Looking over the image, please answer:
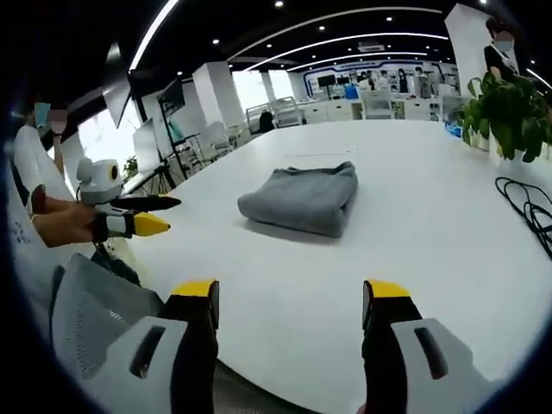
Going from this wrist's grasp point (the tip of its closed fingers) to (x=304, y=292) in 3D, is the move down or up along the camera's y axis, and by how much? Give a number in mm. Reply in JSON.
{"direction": "down", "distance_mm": 54}

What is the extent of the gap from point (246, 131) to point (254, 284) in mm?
3427

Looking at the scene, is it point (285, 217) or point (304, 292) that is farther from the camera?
point (285, 217)

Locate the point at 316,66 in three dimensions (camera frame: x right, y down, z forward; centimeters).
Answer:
(116.5, -506.0, 541.7)

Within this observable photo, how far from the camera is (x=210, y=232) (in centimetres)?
36.2

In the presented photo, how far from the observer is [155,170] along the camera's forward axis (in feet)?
2.234

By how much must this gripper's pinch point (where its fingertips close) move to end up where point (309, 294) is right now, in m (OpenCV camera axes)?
(0.017, 0.055, 0.070)

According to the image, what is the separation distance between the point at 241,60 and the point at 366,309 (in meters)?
6.054

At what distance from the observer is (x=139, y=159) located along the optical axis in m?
0.786

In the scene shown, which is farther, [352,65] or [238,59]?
[352,65]

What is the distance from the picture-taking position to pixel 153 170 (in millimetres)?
677

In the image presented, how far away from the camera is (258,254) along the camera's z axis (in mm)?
276

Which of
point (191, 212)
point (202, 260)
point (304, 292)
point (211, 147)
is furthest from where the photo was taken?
point (211, 147)

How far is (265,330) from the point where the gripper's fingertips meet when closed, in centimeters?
10.4

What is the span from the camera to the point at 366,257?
21.8 centimetres

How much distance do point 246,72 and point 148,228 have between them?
6.507m

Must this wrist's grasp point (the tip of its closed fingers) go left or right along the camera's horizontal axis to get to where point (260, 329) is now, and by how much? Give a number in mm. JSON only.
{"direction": "left", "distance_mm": 40}

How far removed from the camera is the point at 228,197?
0.485 metres

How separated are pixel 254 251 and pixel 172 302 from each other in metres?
0.217

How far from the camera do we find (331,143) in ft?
2.175

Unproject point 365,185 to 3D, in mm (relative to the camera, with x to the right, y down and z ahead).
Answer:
(168, -34, 362)

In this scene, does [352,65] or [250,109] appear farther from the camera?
[352,65]

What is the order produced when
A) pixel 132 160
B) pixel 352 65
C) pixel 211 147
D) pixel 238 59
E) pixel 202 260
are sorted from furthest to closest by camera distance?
pixel 352 65 > pixel 238 59 > pixel 211 147 > pixel 132 160 > pixel 202 260

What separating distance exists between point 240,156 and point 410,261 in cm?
81.5

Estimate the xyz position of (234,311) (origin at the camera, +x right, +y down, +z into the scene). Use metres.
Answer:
(-0.066, 0.140, 0.196)

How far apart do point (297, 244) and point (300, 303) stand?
0.100 m

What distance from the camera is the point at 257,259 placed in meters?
0.268
